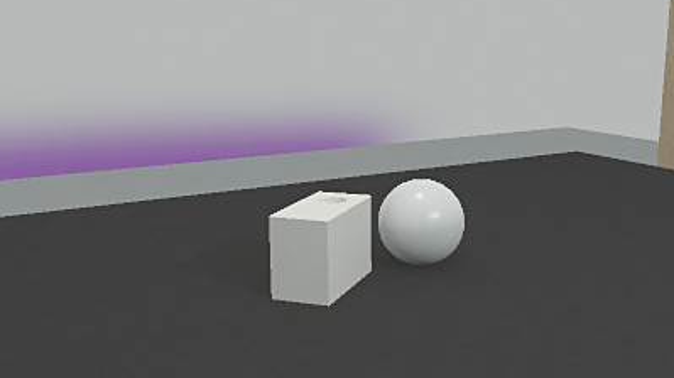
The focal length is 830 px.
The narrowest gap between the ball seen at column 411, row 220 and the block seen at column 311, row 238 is 8 mm.
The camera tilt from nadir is 78°.
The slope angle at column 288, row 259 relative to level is 90°.
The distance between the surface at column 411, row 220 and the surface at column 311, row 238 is 74 mm.
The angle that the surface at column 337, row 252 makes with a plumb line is 0°.
